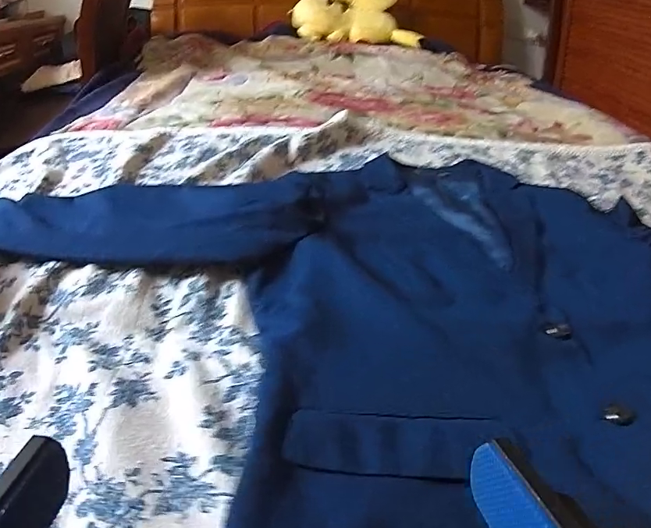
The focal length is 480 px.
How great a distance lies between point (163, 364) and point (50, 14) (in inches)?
83.49

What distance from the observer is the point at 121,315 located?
0.345 m

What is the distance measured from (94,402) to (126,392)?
0.022m

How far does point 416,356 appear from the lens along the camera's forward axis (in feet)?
1.006

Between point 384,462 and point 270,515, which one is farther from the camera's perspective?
point 384,462

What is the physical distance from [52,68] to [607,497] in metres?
1.829

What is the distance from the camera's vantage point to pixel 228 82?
1.208 m

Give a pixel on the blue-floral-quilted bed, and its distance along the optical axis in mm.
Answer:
[90,378], 269 mm

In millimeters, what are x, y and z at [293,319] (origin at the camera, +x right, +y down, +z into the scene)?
(-22, 38, 329)

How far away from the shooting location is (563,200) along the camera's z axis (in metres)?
0.575

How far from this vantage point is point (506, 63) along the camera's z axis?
1.982 metres

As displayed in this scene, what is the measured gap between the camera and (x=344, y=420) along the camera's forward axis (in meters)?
0.244

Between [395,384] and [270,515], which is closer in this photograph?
[270,515]

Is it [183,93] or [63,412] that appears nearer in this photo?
[63,412]

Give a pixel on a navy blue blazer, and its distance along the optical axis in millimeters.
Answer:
(449, 409), 262 millimeters

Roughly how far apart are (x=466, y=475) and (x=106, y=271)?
33.4 cm

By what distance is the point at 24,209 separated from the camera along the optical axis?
18.63 inches

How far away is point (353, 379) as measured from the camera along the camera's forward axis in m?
0.280

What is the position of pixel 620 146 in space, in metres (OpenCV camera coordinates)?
(0.623, -0.256, 0.851)
